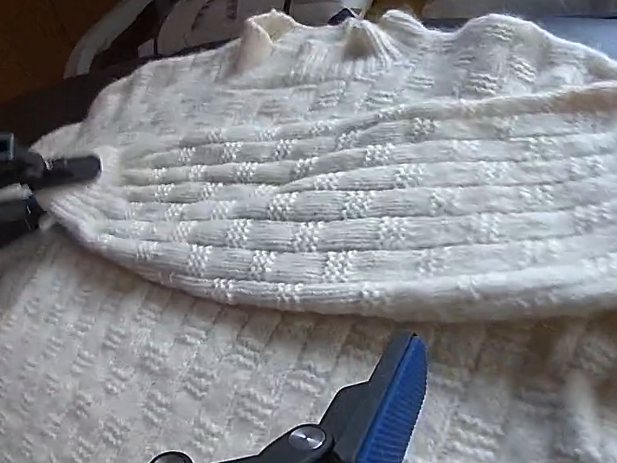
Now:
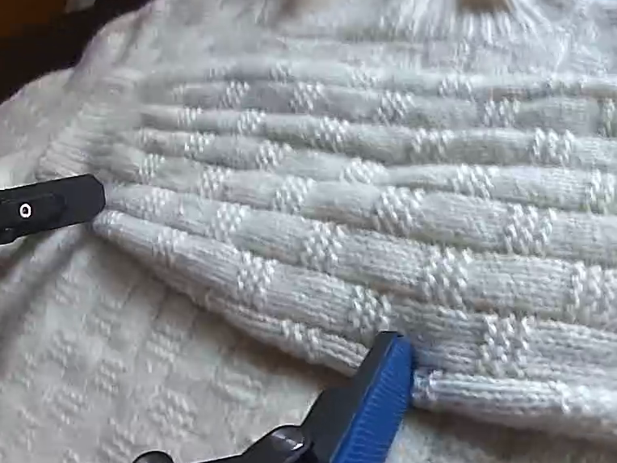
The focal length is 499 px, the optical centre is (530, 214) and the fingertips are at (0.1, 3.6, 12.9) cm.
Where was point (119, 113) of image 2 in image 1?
[108, 175]
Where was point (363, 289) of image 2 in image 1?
[260, 251]
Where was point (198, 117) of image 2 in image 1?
[162, 174]
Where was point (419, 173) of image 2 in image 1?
[296, 183]
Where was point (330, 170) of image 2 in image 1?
[246, 193]
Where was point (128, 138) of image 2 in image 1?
[115, 191]
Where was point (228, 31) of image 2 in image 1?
[194, 88]
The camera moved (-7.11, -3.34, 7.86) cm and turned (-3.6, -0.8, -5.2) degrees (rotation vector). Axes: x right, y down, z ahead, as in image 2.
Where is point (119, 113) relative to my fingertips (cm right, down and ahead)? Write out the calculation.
Same point in image 1: (108, 175)
Lens distortion: too large to triangulate
Depth: about 17.4 cm
Right of the camera: about -19.7 cm
Down from the camera: about -4.8 cm
Offset = (right, down, depth) - fingertips = (-19.7, -4.8, 17.4) - (0.1, 3.6, 12.9) = (-19.8, -8.4, 4.5) cm
Between the fingers? no
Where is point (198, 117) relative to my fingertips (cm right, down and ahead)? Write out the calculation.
Same point in image 1: (162, 174)
Lens distortion: too large to triangulate
Depth: about 16.6 cm
Right of the camera: about -13.4 cm
Down from the camera: about -3.9 cm
Offset = (right, down, depth) - fingertips = (-13.4, -3.9, 16.6) - (0.1, 3.6, 12.9) = (-13.5, -7.5, 3.7) cm
Between the fingers? no
